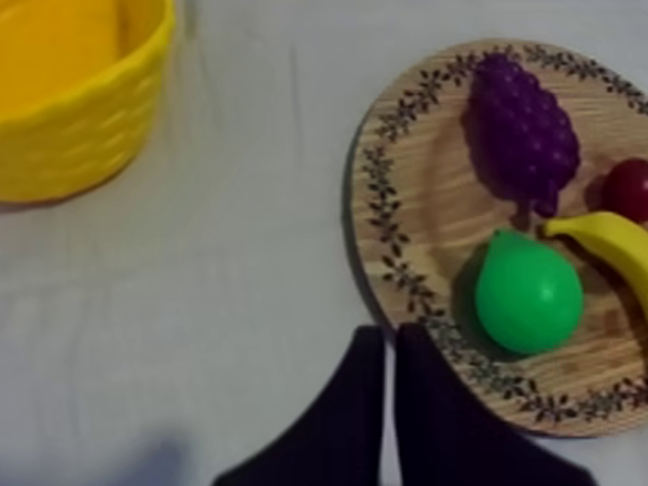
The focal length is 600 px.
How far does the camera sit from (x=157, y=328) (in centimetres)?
36.3

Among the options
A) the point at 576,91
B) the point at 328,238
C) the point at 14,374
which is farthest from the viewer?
the point at 576,91

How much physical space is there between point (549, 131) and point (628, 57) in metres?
0.22

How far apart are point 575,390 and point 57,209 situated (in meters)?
0.38

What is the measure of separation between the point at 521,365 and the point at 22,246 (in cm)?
34.7

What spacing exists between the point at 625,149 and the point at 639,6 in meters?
0.24

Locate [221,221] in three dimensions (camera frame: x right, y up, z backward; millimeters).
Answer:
(-70, 15, -402)

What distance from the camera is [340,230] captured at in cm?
40.9

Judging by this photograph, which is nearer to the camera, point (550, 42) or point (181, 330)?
point (181, 330)

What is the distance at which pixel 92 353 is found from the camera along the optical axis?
0.35 meters

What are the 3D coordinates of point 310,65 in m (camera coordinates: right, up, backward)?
(-0.013, 0.143, -0.465)

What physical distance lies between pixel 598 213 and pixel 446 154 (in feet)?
0.40

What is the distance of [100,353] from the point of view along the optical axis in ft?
1.15

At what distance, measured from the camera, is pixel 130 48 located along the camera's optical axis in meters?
0.41

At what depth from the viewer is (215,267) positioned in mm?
386

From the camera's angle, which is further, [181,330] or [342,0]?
[342,0]

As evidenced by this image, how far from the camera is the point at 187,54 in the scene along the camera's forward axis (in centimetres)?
45.5

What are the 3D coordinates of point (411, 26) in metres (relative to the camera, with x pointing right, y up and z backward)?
(0.075, 0.191, -0.495)

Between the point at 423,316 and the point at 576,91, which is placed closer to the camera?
the point at 423,316

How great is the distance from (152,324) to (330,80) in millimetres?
234

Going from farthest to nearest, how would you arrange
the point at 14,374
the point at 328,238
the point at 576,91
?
1. the point at 576,91
2. the point at 328,238
3. the point at 14,374

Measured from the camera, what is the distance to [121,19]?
43.0 centimetres

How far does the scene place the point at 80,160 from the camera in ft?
1.13
